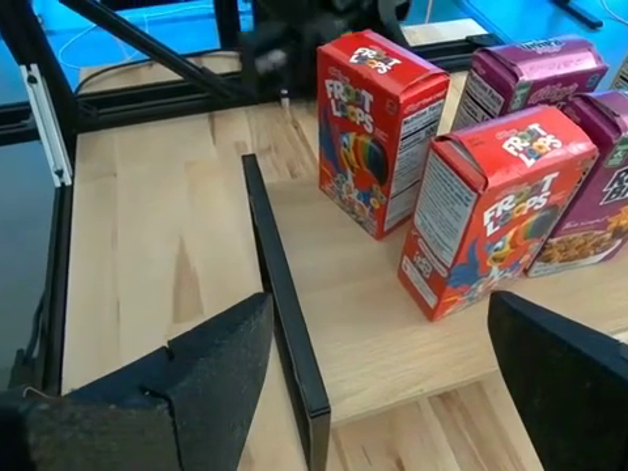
(1) Pushing the Raisin Bran box at (527, 73) rightward: does that bring it nearer the image centre?
Solution: no
(2) Which side of the frame should the arm head for if it wants to avoid the Raisin Bran box at (527, 73): right or left?
Solution: left
